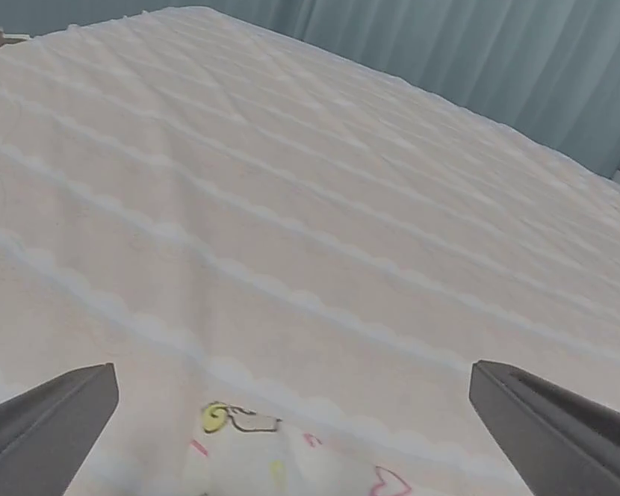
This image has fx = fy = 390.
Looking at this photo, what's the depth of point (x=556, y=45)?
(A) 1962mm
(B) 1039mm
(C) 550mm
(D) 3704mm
B

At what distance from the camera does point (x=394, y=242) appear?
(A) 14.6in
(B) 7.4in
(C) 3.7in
A

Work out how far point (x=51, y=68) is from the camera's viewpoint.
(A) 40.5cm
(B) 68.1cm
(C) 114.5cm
A

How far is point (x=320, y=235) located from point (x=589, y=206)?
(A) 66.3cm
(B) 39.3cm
A

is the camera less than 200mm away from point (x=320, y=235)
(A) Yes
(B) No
B

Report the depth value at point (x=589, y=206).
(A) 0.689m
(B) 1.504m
A

